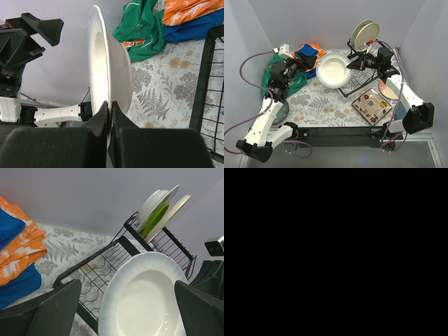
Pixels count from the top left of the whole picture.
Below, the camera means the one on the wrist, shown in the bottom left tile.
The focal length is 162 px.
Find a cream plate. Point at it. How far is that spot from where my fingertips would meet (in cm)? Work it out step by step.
Where the fingertips would meet: pixel (126, 282), depth: about 14.9 cm
Cream plate: pixel (174, 208), depth: about 42.6 cm
Forward = object depth - fingertip depth = 42.6 - 14.9 = 27.7 cm
Right of the fingertips: about 12.5 cm
Down from the fingertips: about -16.3 cm
Total distance = sqrt(forward^2 + right^2 + down^2) = sqrt(27.7^2 + 12.5^2 + (-16.3)^2) = 34.5 cm
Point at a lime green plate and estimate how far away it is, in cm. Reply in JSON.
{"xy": [155, 220], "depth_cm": 49.1}
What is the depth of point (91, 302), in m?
0.547
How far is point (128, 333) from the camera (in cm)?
26.6
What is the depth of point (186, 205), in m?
0.867
